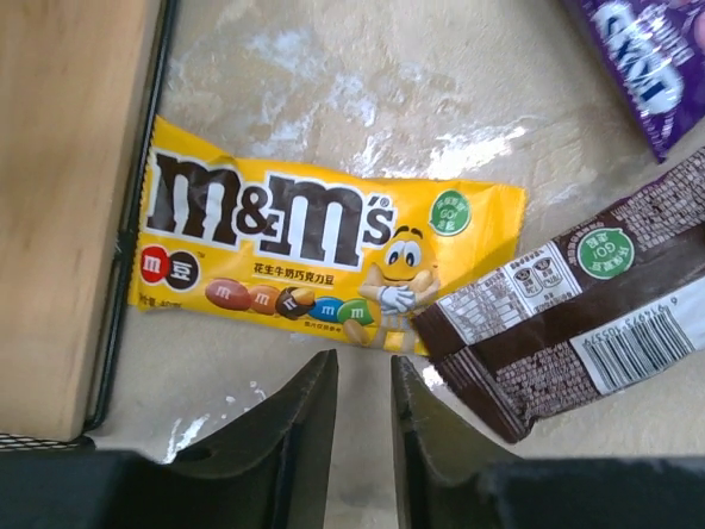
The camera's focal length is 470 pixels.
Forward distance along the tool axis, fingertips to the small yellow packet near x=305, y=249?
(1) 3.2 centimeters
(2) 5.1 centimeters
1
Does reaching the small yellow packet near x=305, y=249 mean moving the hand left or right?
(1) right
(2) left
2
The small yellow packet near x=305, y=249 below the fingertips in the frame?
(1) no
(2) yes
1
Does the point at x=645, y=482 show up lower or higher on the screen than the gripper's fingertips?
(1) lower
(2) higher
1
